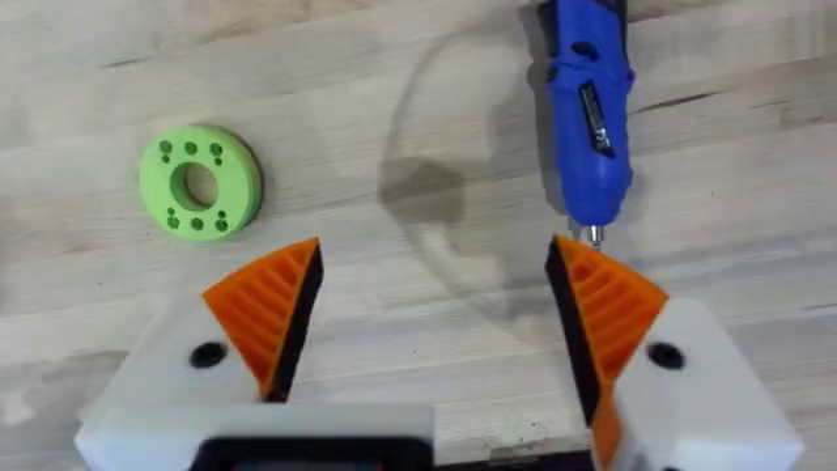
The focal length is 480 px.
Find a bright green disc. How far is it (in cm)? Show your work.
Location: (192, 144)
Edge pixels: (140, 183), (260, 183)
Apparent span = 260 - 140 = 120 px
Physical span ≈ 9.1 cm
Distance from the camera = focal length · physical span / apparent span = 480 · 9.1 / 120 = 36.4 cm
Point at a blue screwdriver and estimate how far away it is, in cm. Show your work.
Location: (582, 24)
Edge pixels: (554, 126), (625, 118)
Apparent span = √((625 - 554)² + (126 - 118)²) = 71 px
Physical span ≈ 4.4 cm
Distance from the camera = focal length · physical span / apparent span = 480 · 4.4 / 71 = 29.7 cm
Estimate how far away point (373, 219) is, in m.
0.375
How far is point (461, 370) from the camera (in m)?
0.402
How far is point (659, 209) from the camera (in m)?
0.355
